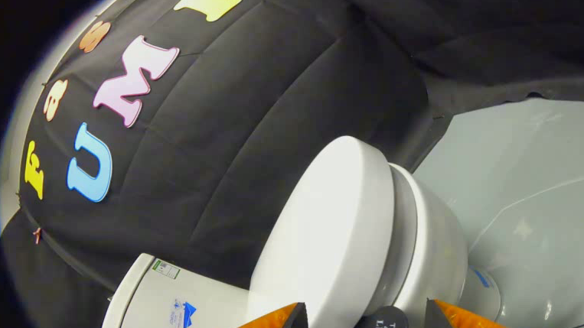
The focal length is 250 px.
Between the point at (241, 118) and the point at (451, 137), the nearer to the camera turns out to be the point at (451, 137).
The picture puts the point at (224, 256) at a depth of 0.862 m.
The camera is separated from the point at (513, 173) by 0.335 m.
The distance of the point at (451, 137) from the point at (223, 59) is about 0.754 m.
As the crow flies, the point at (513, 173) to the point at (241, 118) is 0.734 m.
